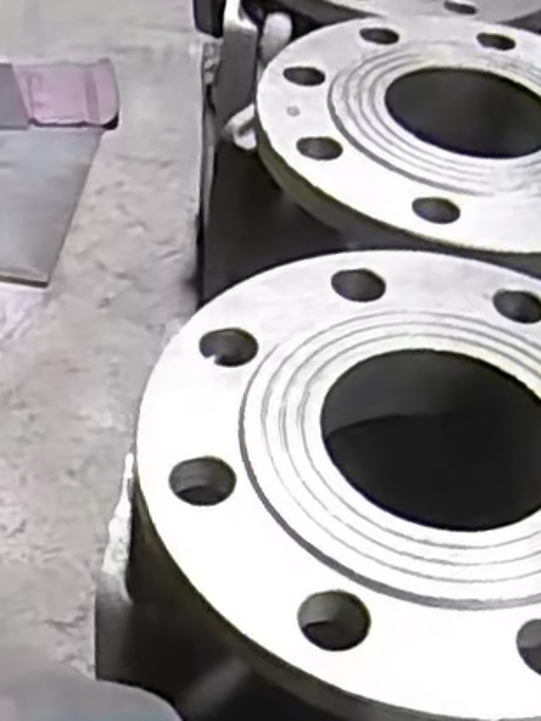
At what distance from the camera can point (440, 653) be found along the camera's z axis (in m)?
0.290

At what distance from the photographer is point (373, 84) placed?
497 millimetres

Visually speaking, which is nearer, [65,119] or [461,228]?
[461,228]

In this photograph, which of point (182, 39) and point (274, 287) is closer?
point (274, 287)

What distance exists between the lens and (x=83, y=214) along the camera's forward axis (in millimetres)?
1135

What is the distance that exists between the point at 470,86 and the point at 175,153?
0.724m

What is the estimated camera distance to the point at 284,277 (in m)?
0.404

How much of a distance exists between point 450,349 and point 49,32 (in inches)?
46.70

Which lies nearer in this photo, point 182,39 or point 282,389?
point 282,389

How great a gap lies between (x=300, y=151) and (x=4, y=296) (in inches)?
24.82

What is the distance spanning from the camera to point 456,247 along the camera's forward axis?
426 millimetres

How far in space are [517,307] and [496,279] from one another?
1.7 centimetres

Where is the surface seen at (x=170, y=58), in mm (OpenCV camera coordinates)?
(-130, -395, 1416)

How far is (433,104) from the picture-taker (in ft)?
1.686

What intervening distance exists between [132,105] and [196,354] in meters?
0.961

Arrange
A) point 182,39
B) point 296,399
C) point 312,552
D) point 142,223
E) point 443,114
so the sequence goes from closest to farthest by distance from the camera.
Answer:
point 312,552 < point 296,399 < point 443,114 < point 142,223 < point 182,39

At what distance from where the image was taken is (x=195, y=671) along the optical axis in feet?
1.158

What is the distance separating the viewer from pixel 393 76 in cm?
51.2

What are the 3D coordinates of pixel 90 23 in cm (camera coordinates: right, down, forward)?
(-23.7, -44.3, 142.8)

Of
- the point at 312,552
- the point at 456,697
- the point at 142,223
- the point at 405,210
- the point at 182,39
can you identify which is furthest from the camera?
the point at 182,39

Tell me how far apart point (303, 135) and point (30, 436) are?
20.74 inches

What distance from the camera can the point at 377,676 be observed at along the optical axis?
284mm

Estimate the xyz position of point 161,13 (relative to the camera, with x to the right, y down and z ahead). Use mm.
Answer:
(-142, -457, 1426)
